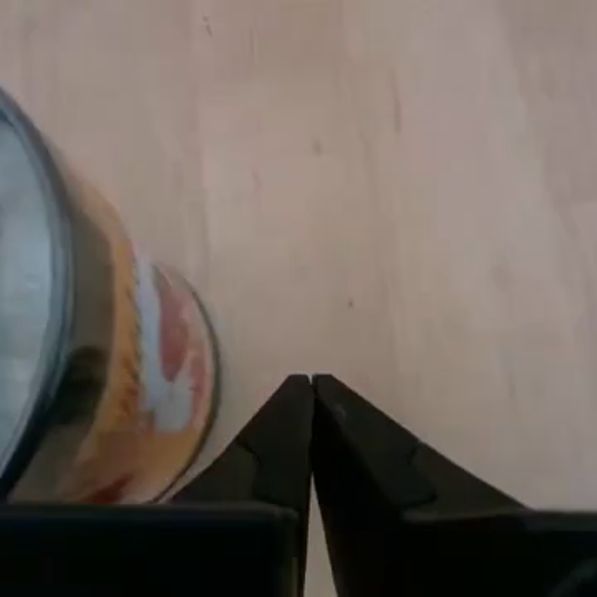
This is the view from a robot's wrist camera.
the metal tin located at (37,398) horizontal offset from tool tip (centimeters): left by 3
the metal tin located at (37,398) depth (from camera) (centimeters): 6
